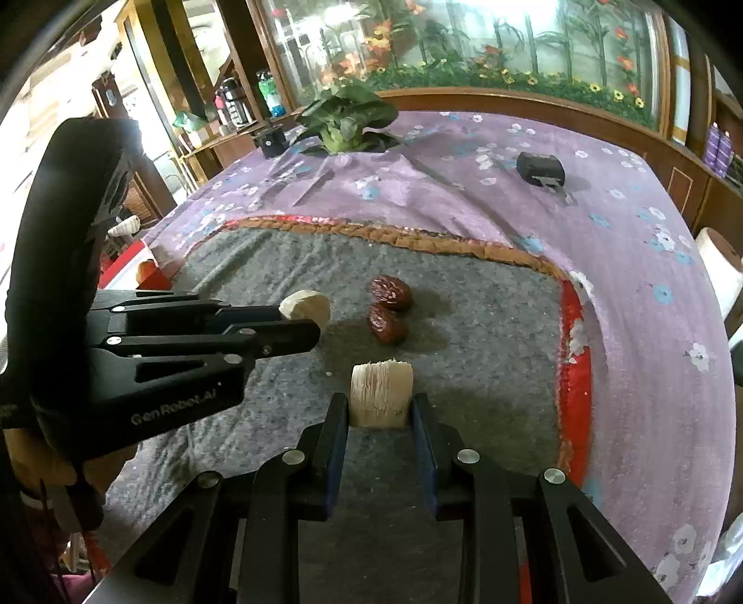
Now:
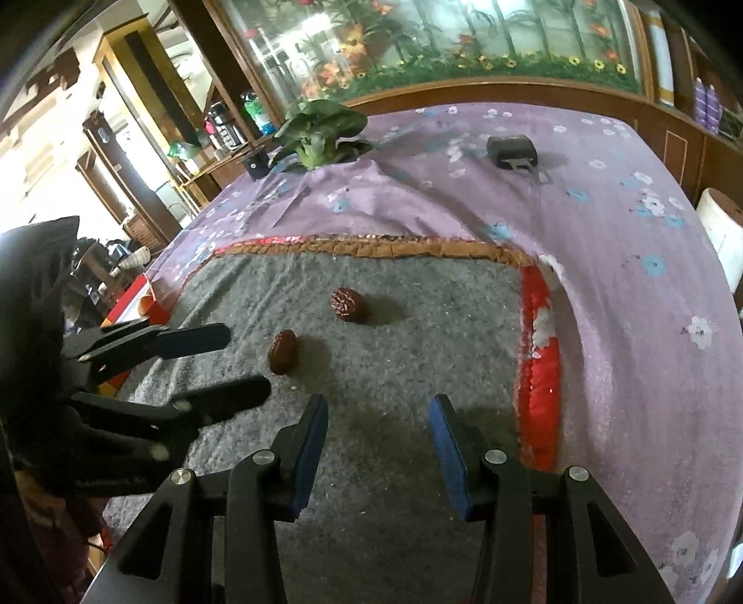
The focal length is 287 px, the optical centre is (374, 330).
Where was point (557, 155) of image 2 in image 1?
[580, 179]
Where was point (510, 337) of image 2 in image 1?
[549, 342]
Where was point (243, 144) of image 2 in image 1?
[250, 123]
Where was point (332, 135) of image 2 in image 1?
[363, 123]
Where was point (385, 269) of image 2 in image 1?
[426, 263]
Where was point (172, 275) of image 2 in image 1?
[172, 244]
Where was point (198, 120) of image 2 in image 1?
[208, 93]
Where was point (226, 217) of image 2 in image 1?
[236, 190]
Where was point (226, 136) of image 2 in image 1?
[234, 112]
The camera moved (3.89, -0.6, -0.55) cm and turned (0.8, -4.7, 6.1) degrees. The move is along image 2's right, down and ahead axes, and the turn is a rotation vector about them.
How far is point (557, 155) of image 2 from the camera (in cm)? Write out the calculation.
In image 1: (580, 179)
Lens distortion: too large to triangulate
Depth ≈ 23.0 cm
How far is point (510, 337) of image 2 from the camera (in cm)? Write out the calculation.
In image 1: (549, 342)
Lens distortion: too large to triangulate
Depth ≈ 13.4 cm
